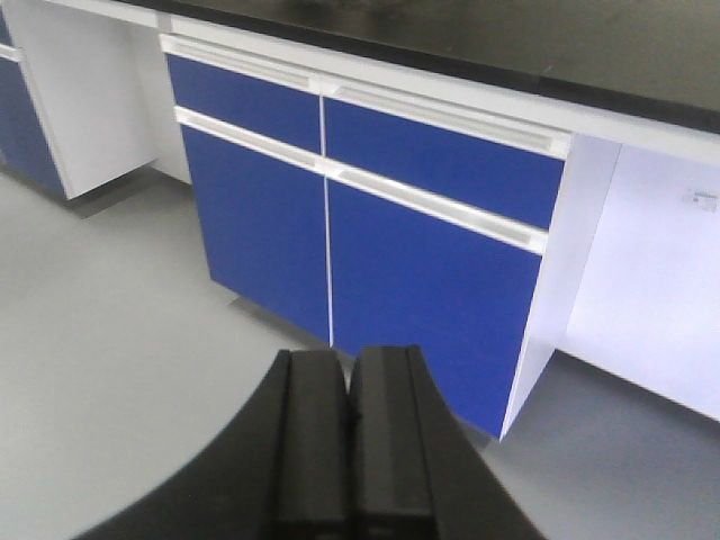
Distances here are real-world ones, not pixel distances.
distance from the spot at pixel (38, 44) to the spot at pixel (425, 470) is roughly 64.4 inches
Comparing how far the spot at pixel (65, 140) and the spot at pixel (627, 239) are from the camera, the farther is the spot at pixel (65, 140).
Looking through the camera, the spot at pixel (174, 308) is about 54.9 inches away.
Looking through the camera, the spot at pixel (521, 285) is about 31.4 inches away.
